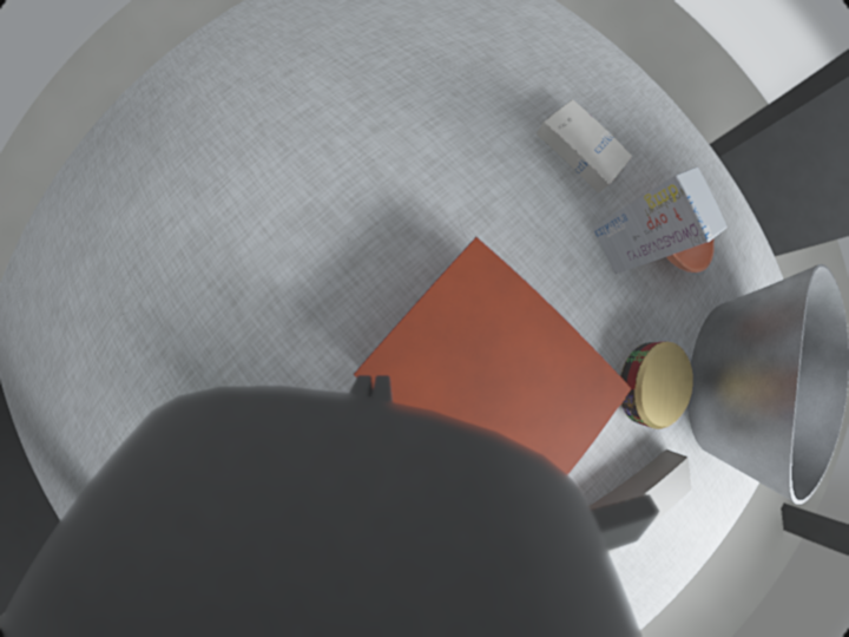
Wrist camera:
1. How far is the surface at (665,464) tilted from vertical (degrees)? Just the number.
0
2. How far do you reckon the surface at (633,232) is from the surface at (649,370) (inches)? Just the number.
4.8
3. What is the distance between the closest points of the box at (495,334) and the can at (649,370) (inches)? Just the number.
0.8
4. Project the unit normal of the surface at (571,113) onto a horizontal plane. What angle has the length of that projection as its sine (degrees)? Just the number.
0
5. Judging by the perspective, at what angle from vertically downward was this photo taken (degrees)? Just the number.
6
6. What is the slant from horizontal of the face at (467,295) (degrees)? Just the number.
0
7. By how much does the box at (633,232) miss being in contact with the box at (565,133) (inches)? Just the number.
1.2
